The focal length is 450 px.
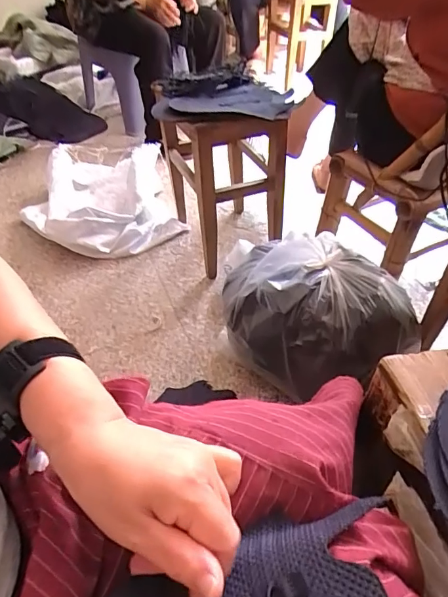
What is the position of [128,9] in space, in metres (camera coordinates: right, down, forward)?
(-0.279, -0.843, 1.340)

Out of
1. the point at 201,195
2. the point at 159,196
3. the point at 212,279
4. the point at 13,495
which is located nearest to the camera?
the point at 13,495

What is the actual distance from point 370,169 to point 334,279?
0.414m

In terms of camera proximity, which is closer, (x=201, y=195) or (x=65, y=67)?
(x=201, y=195)

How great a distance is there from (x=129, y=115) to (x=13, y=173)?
45.5cm

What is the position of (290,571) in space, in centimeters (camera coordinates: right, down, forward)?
(4.1, 16.8, 26.9)

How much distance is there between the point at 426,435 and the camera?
354 mm

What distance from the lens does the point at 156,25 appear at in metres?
1.335

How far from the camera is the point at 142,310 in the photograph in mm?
1112

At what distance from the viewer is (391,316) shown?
80.1 centimetres

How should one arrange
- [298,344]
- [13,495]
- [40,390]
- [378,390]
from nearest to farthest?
1. [40,390]
2. [13,495]
3. [378,390]
4. [298,344]

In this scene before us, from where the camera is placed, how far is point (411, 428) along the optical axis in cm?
36.7

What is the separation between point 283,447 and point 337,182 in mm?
949

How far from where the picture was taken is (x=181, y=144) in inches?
47.00

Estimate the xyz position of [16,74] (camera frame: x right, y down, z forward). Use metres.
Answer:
(-0.868, -0.935, 1.922)

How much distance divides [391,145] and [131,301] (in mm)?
736

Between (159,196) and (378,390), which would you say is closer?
(378,390)

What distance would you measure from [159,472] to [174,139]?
3.311 feet

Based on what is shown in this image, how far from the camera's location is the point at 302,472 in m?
0.332

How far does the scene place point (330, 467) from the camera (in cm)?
34.6

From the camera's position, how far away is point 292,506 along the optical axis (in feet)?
1.075

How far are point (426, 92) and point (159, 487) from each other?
0.967m
